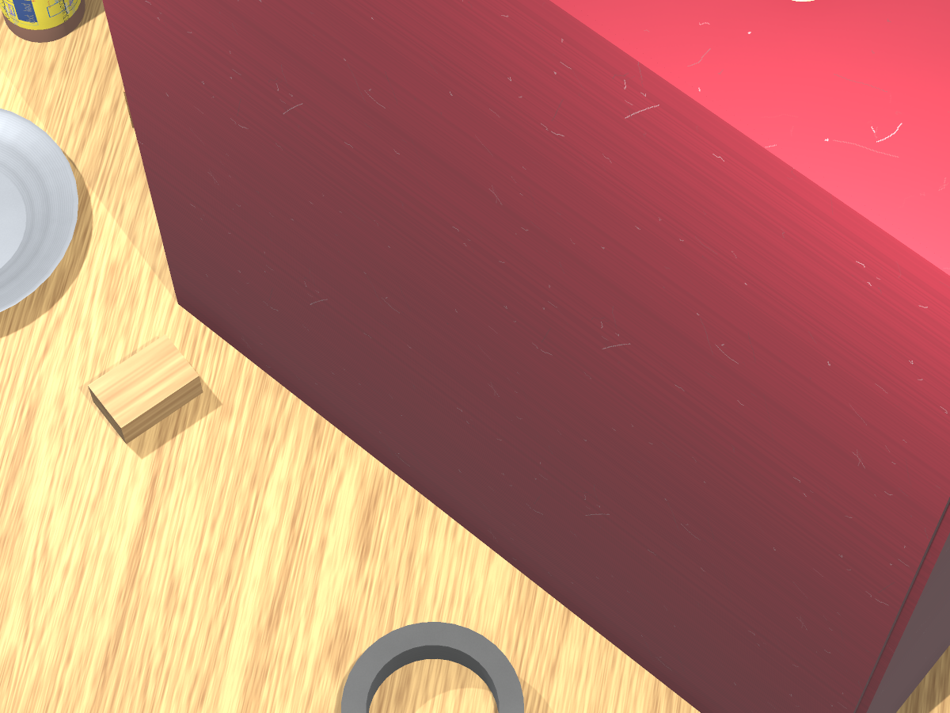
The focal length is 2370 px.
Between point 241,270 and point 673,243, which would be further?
point 241,270

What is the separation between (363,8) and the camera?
996 millimetres

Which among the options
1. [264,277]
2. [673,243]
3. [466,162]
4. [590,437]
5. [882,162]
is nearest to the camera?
[882,162]

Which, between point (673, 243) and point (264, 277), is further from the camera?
point (264, 277)

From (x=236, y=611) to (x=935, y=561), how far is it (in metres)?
0.52

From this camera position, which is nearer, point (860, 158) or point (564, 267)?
point (860, 158)

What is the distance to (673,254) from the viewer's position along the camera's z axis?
0.96m

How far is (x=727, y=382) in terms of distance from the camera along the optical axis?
1018 millimetres

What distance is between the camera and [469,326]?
117.8 cm

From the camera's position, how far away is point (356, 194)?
115.3cm

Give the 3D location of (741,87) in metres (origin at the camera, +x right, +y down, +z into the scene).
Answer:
(0.097, -0.098, 0.865)

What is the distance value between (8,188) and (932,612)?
2.234 ft

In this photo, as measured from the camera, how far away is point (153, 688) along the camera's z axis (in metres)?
1.38

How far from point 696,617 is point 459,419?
0.545ft

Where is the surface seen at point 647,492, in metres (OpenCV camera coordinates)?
(0.085, 0.067, 1.176)

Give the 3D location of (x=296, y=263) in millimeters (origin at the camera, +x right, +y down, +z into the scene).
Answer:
(-97, -50, 1285)

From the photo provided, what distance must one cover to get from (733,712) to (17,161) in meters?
0.58

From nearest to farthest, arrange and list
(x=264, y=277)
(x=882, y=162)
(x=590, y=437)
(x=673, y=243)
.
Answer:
(x=882, y=162), (x=673, y=243), (x=590, y=437), (x=264, y=277)

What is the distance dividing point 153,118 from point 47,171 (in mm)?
266

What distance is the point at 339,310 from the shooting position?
1292 mm

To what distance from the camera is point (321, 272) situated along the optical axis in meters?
1.27

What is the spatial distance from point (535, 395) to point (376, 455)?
0.27 meters

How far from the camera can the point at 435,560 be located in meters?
1.41
